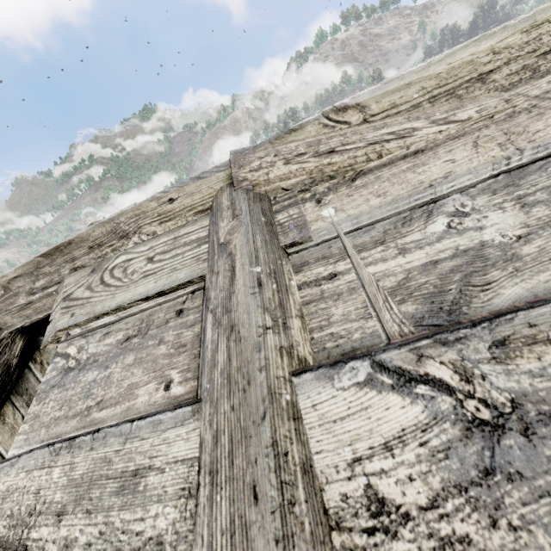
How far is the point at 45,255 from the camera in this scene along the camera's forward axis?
1.95 metres

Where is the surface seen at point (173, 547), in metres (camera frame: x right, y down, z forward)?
(-0.25, 0.67, 0.68)

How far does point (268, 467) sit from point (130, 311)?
1.13m

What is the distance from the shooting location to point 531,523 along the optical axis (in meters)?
0.47

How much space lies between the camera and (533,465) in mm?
504

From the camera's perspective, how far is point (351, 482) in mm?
603

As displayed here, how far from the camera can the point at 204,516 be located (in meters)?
0.65

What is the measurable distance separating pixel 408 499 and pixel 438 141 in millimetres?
1409

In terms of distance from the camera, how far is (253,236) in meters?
1.24

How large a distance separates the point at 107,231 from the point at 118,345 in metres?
0.89

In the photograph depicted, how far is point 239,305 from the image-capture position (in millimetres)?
987

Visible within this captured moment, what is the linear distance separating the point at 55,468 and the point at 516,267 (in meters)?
1.65

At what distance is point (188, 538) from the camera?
2.21ft

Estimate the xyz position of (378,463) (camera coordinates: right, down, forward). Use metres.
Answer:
(0.22, 0.41, 0.60)

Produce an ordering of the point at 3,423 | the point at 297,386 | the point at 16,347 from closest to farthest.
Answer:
the point at 297,386
the point at 3,423
the point at 16,347

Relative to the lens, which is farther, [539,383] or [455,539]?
[539,383]

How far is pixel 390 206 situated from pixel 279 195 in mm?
596

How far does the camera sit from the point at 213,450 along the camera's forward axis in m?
0.73

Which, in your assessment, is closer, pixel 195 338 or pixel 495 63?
pixel 195 338

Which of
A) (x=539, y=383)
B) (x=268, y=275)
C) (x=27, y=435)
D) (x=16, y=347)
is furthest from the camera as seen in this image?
(x=16, y=347)

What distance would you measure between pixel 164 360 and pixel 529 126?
178 centimetres

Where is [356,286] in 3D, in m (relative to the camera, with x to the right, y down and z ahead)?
(0.29, 0.04, 0.99)

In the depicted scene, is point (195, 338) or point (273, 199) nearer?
point (195, 338)
